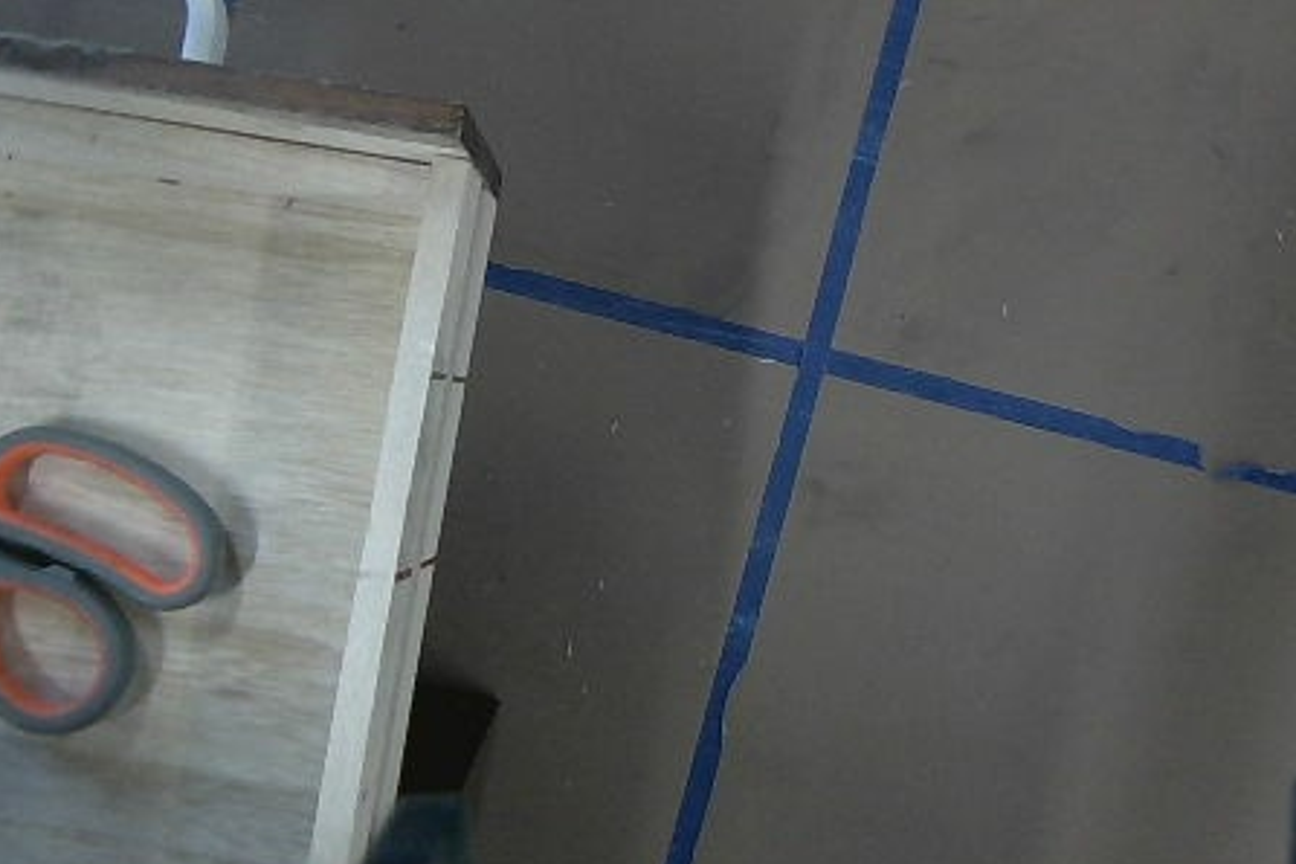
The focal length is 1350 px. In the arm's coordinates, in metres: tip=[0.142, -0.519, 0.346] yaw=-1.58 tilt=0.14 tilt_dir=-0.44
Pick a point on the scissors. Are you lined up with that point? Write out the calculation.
Scissors: pixel (21, 532)
Spot straight below the gripper: (758, 501)
Offset right in the image: about -0.207 m
Offset up in the image: about 0.010 m (measured parallel to the ground, though from here the point appears below the landing spot)
Image right, in the arm's axes = (cos(yaw), sin(yaw)) = (cos(-1.58), sin(-1.58)) = (-0.009, -1.000)
Image up, in the arm's axes = (-sin(yaw), cos(yaw)) = (1.000, -0.009)
Move = offset right * image right + offset up * image up = -0.207 * (-0.009, -1.000) + 0.010 * (1.000, -0.009) = (0.012, 0.207) m
Goal = tip + move = (0.142, -0.519) + (0.012, 0.207) = (0.154, -0.312) m
Distance to move = sqrt(0.012^2 + 0.207^2) = 0.207 m
Lined up (within 0.02 m)? 0.207 >= 0.02, so no
